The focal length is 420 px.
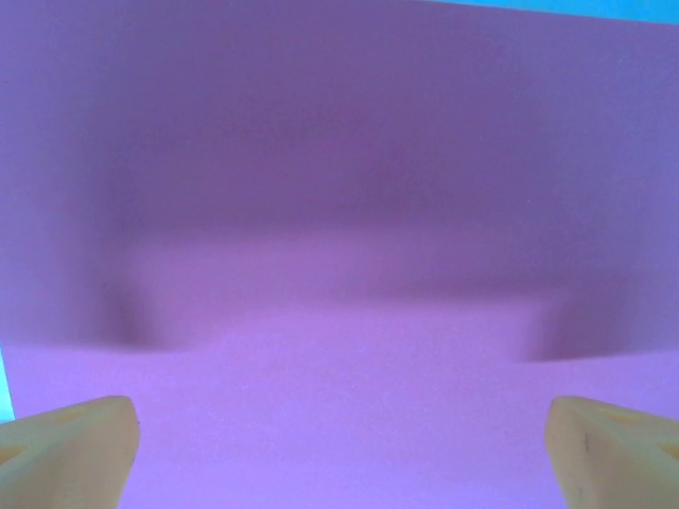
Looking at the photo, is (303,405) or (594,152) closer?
(594,152)

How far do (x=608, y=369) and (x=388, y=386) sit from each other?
0.189 ft

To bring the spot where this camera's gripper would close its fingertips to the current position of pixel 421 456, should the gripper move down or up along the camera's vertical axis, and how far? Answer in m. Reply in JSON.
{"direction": "down", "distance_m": 0.021}

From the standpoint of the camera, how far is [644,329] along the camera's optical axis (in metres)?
0.104

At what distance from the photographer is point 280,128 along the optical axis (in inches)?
3.50

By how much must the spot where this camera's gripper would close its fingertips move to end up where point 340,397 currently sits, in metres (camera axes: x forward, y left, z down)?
(0.019, 0.001, 0.002)

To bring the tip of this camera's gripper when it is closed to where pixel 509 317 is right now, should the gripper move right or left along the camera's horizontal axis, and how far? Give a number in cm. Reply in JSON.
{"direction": "right", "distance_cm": 4.2}

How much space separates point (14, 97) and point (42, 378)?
0.072m

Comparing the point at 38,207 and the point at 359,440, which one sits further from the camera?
the point at 359,440

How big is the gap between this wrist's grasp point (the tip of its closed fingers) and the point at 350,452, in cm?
3.2

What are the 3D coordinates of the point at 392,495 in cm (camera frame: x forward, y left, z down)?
(12.3, -1.6, 7.1)

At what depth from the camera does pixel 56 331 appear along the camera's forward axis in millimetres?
106

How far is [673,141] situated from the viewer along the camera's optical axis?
0.089 m

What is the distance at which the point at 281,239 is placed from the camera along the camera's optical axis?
0.319ft

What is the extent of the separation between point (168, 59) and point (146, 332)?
0.065 metres

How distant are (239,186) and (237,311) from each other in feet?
0.103

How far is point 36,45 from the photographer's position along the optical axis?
84mm

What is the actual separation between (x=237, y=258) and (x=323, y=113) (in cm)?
3.8

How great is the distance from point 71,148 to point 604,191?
0.119 meters

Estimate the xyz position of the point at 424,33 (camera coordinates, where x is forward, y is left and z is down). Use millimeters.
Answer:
(83, -17, -45)

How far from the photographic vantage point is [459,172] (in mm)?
92

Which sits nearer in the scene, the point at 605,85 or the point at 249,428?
the point at 605,85

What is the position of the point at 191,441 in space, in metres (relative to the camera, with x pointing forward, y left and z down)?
(0.118, 0.042, 0.052)

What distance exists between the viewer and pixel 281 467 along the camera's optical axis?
121mm

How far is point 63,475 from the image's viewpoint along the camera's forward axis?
0.070 meters
